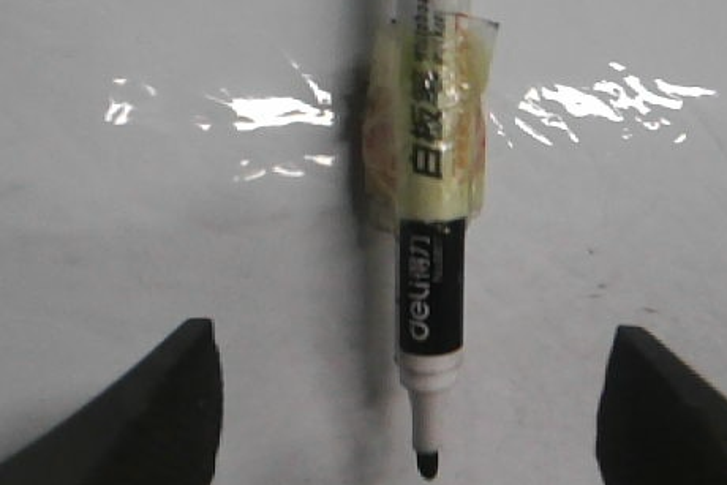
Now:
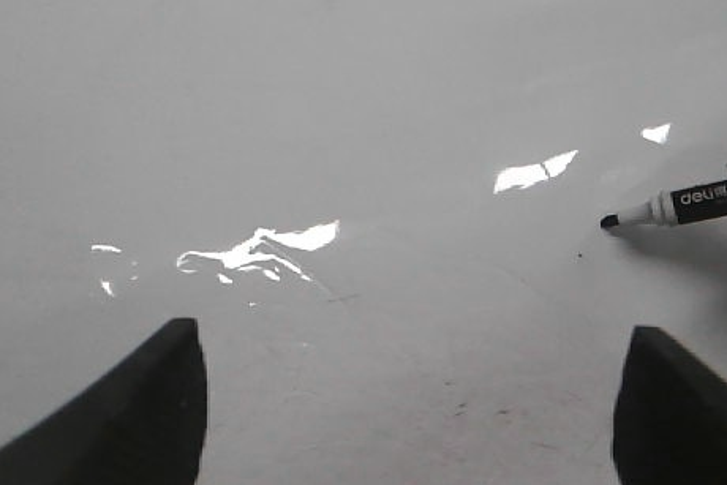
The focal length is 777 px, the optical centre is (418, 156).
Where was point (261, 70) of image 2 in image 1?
out of view
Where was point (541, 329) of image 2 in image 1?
[726, 216]
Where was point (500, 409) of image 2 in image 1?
[647, 306]
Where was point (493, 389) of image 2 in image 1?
[647, 277]
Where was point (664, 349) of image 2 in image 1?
on the gripper
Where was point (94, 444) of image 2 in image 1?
on the gripper
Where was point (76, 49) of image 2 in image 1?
out of view
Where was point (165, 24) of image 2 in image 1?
out of view
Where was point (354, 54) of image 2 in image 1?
out of view
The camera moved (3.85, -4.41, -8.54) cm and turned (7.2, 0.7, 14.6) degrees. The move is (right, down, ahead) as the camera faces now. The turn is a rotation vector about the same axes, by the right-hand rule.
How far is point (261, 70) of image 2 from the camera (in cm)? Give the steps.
Match in image 1: out of view, so can't triangulate
Estimated depth ~ 26.1 cm
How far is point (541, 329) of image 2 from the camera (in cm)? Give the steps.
Match in image 1: (726, 216)
Lens distortion: small
With the camera's turn undone = (726, 216) rotated by (-7.2, -0.7, -14.6) degrees = (736, 234)
Parallax in x = 736 - 541 = 195 px
Pixels from centre = 736 - 418 = 318 px
Depth = (focal length * move right - pixels from centre * move ahead) / parallax = (777 * 3.85 - 318 * (-8.54)) / 195 = (2991.45 - (-2715.72)) / 195 = 5707.17 / 195 = 29.3 cm
